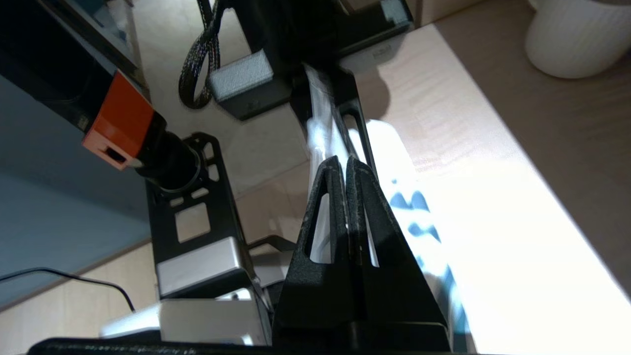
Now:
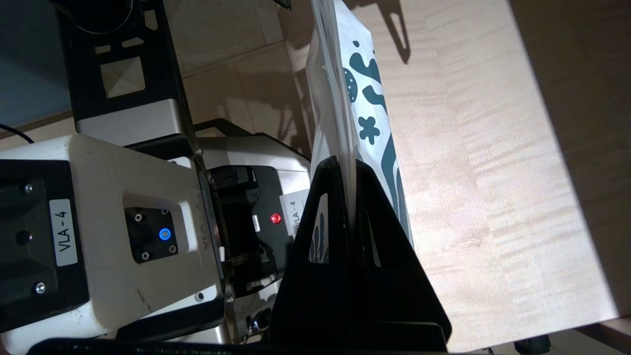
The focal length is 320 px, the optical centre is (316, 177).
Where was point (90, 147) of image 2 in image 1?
[174, 309]
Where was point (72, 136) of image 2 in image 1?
[161, 304]
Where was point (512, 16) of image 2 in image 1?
[517, 143]
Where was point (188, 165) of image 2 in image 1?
[248, 296]
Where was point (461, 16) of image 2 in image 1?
[470, 149]
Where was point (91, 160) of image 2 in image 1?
[175, 321]
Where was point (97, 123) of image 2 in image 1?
[173, 265]
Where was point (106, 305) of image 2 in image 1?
out of view
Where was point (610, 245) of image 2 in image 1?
out of view
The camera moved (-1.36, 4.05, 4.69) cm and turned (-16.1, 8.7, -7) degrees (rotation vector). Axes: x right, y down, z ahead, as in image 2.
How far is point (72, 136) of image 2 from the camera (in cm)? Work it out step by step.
In image 1: (161, 304)
Lens distortion: small
Without the rotation = (161, 304) rotated by (16.1, -8.7, 7) degrees = (98, 192)
Parallax in y = 192 − 136 = 56 px
Pixels from centre = 192 − 177 = 15 px
Depth = (focal length × move down − pixels from centre × move ahead) ÷ parallax = (320 × 4.05 − 15 × 4.69) ÷ 56 = (1296 − 70.35) ÷ 56 = 1225.65 ÷ 56 = 21.9 cm
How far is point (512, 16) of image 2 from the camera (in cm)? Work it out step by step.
In image 1: (517, 143)
Lens distortion: small
Without the rotation = (517, 143) rotated by (16.1, -8.7, 7) degrees = (472, 76)
Parallax in y = 76 − 16 = 60 px
Pixels from centre = 76 − 177 = -101 px
Depth = (focal length × move down − pixels from centre × move ahead) ÷ parallax = (320 × 4.05 − (-101) × 4.69) ÷ 60 = (1296 − (-473.69)) ÷ 60 = 1769.69 ÷ 60 = 29.5 cm
